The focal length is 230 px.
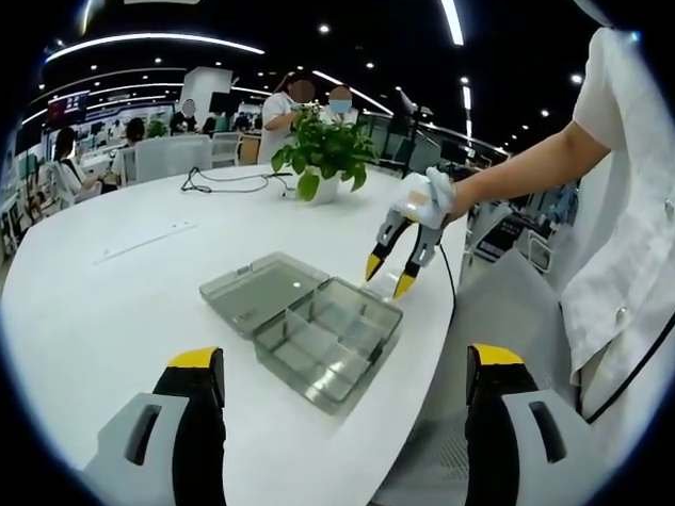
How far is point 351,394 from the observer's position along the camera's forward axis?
0.702ft

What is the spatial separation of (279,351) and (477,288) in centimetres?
36.8

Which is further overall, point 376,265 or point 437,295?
point 437,295

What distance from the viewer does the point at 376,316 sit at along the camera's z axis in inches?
11.92

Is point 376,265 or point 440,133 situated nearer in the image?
point 376,265

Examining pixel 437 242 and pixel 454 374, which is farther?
pixel 437 242

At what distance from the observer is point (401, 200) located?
0.27m

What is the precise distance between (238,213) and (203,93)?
5.30 m

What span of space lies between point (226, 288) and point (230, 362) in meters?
0.11

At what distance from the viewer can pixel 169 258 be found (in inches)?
13.36

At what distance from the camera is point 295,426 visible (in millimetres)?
169

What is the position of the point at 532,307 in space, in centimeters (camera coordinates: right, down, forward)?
(26.6, 7.5, 21.3)

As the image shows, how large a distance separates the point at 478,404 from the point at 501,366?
0.02 meters

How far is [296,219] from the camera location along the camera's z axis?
59.9cm

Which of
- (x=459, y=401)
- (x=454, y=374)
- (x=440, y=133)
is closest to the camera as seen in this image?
(x=459, y=401)

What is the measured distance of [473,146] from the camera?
4052 mm

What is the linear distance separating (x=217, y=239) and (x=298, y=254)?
0.18 meters

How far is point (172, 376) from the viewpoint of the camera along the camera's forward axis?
62mm

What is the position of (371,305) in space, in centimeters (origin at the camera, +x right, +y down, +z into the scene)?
(4.7, 7.3, 30.5)

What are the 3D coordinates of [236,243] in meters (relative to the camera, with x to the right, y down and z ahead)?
(-0.213, -0.020, 0.438)

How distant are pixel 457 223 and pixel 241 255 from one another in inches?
37.55

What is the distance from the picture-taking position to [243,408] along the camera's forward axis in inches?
6.76

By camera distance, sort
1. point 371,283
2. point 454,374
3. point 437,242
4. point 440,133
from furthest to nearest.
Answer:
point 440,133, point 371,283, point 437,242, point 454,374
